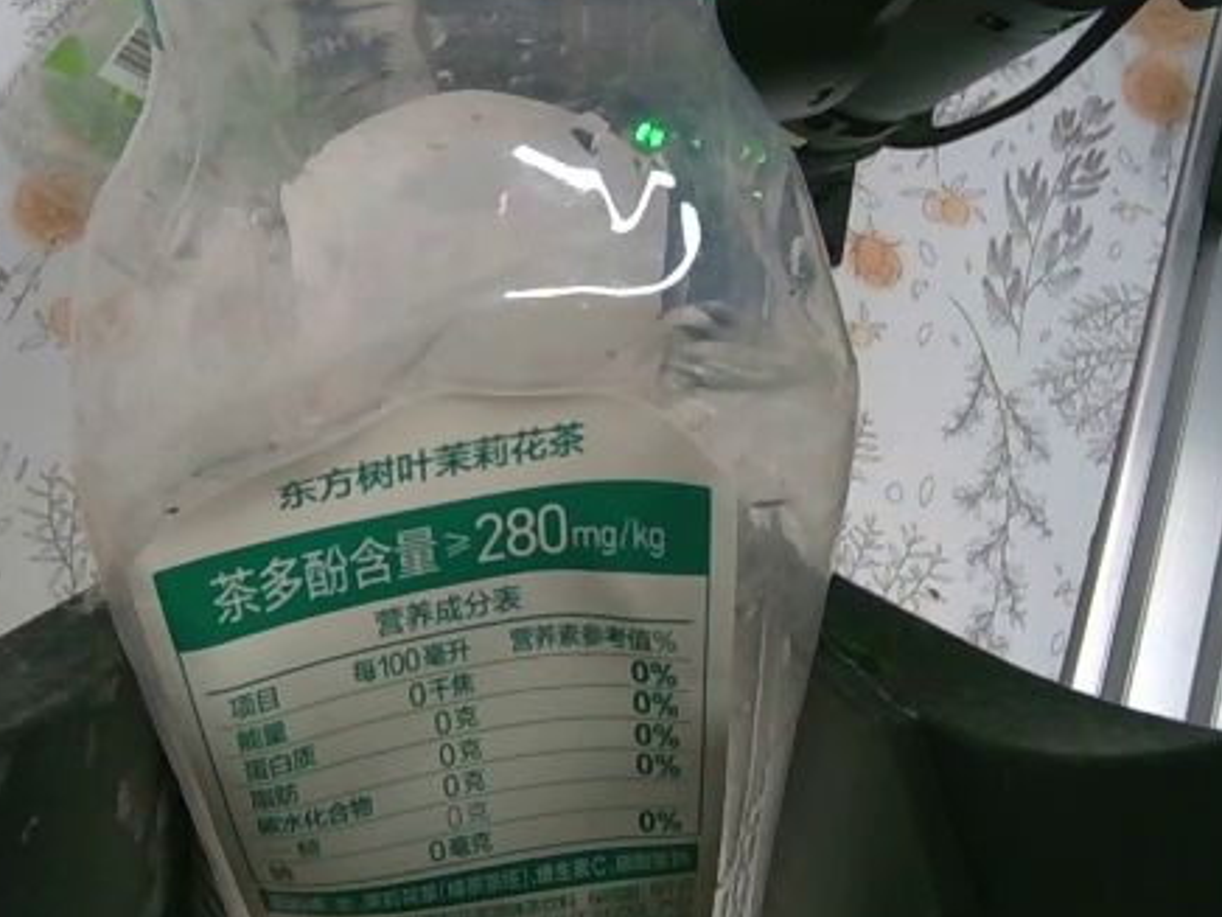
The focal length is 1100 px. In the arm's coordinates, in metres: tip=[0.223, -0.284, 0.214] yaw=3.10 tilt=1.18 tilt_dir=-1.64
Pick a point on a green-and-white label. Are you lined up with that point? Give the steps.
Green-and-white label: at (438, 677)
Where the gripper would land if it went straight down: (492, 505)
Error right in the image ≈ -0.007 m
Error up in the image ≈ -0.025 m
Image right, in the arm's axes = (cos(yaw), sin(yaw)) = (cos(3.10), sin(3.10)) = (-0.999, 0.042)
Image up, in the arm's axes = (-sin(yaw), cos(yaw)) = (-0.042, -0.999)
Move = error right × image right + error up × image up = -0.007 × (-0.999, 0.042) + (-0.025) × (-0.042, -0.999) = (0.008, 0.025) m
Goal = tip + move = (0.223, -0.284) + (0.008, 0.025) = (0.231, -0.259) m
Distance to move = √(0.008² + 0.025²) = 0.026 m
Lined up (within 0.02 m)? 0.026 ≥ 0.02, so no
